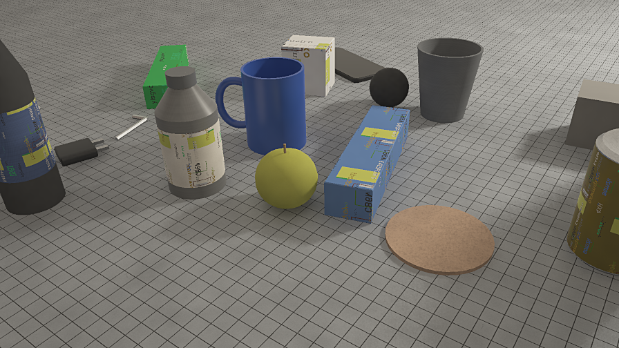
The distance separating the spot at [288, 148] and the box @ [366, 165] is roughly 83mm.
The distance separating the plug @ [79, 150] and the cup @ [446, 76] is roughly 470mm.
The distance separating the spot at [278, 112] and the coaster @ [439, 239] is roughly 241mm.
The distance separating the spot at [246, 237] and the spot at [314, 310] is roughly 117mm.
